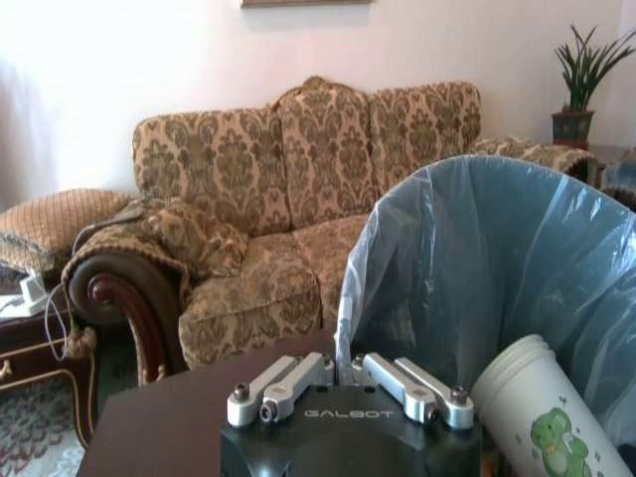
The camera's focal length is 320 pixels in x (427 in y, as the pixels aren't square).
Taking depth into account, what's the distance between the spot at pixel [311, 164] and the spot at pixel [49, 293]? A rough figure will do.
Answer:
127 centimetres
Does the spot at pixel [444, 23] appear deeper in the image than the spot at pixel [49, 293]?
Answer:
Yes
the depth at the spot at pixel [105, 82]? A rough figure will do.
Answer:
181 centimetres
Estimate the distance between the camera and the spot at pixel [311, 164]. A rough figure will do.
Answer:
188 centimetres
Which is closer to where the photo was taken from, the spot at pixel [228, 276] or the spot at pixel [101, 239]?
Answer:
The spot at pixel [101, 239]
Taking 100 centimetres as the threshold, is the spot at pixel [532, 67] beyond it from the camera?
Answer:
Yes
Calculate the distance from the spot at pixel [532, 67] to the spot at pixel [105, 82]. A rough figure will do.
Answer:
300 centimetres
